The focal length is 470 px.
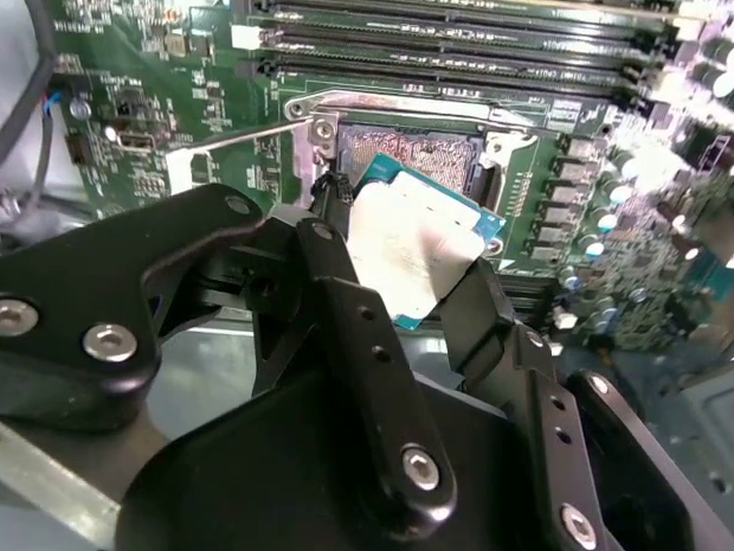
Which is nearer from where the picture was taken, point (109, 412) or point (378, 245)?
point (109, 412)

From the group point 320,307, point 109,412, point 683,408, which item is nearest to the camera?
point 109,412

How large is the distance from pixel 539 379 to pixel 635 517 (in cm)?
3.2

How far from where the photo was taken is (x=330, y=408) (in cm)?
7.6

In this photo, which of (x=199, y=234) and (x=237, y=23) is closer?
(x=199, y=234)

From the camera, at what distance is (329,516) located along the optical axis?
0.199 ft

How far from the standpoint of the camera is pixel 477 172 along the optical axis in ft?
0.65

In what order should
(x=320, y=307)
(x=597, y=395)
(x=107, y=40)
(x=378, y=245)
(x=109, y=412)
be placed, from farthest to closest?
1. (x=107, y=40)
2. (x=378, y=245)
3. (x=597, y=395)
4. (x=320, y=307)
5. (x=109, y=412)

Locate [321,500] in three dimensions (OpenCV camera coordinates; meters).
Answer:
(-0.006, 0.030, 0.062)

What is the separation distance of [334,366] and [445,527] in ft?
0.10

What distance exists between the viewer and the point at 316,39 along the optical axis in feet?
0.55

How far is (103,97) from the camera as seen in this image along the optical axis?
0.19 m

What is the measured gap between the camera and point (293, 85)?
18.2cm

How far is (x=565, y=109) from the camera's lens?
0.606 ft

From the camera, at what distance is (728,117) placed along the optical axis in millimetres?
184

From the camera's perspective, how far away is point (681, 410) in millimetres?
213

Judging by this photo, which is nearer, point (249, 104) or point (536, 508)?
point (536, 508)

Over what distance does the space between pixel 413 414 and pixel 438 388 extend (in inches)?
0.84

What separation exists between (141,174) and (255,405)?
173 mm

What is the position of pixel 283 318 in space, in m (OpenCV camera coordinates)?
(-0.020, 0.010, 0.114)

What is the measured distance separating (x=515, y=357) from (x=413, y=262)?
1.97 inches

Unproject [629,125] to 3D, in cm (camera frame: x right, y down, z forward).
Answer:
(10.7, -6.2, 18.9)

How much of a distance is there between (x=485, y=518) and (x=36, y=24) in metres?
0.20
